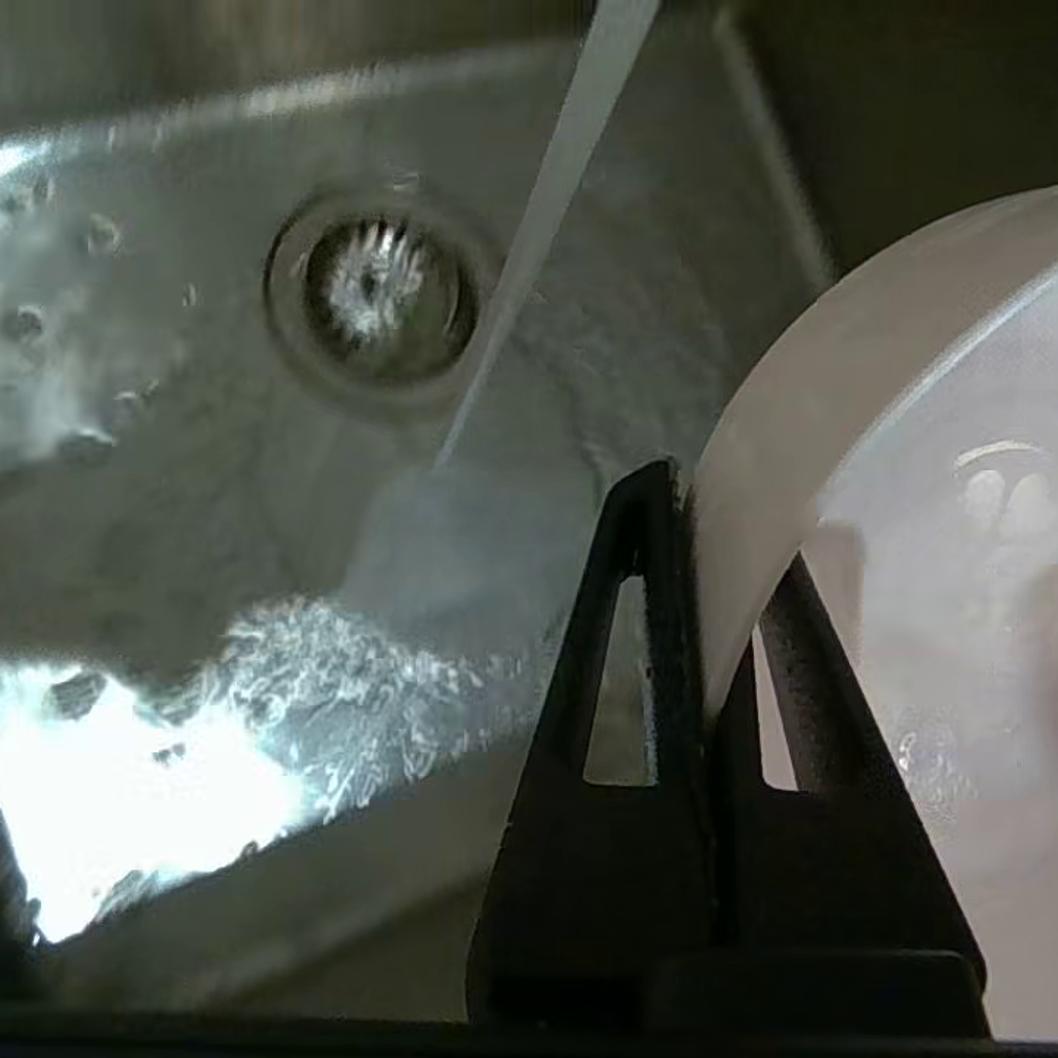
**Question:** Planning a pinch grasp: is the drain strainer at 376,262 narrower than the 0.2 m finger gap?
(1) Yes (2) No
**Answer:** 1

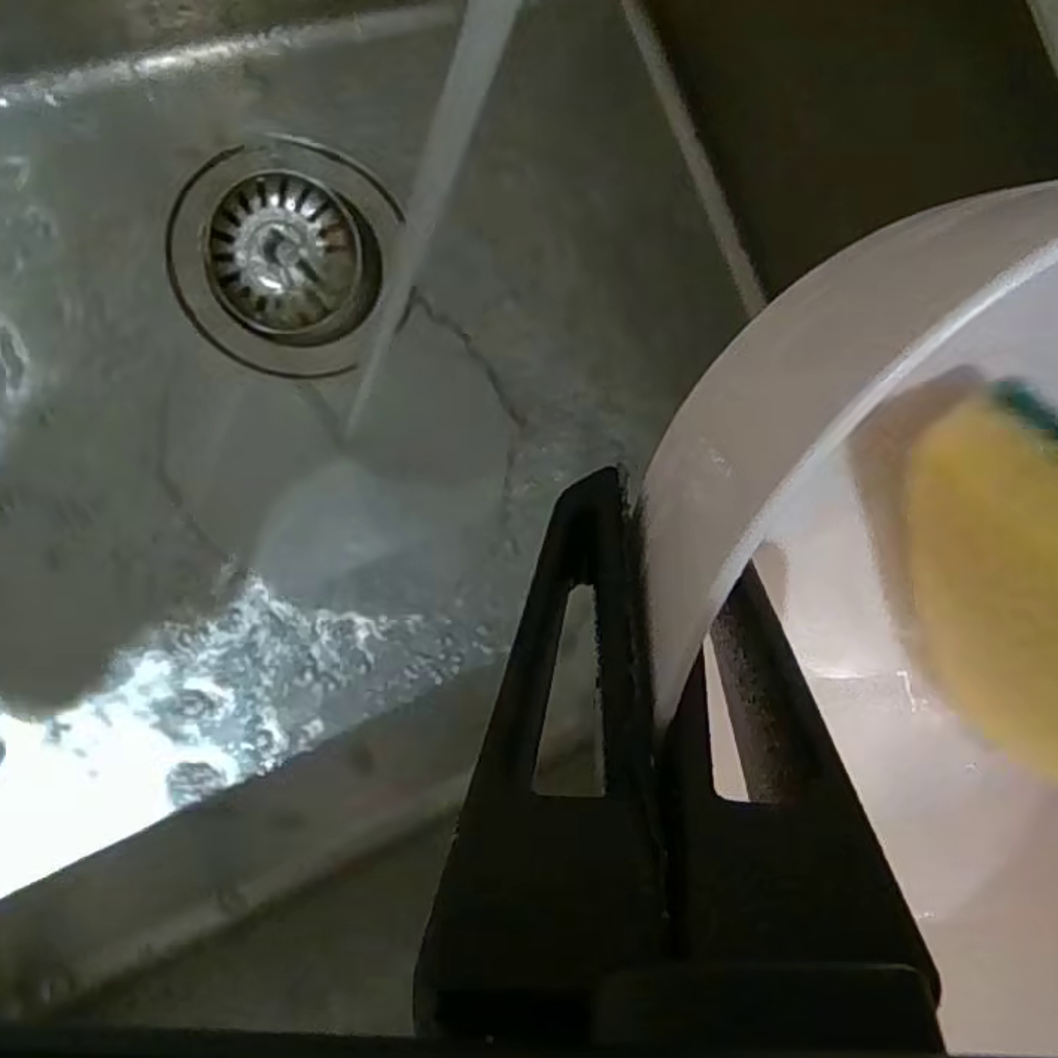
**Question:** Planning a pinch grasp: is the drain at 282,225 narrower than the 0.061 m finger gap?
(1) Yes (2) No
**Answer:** 2

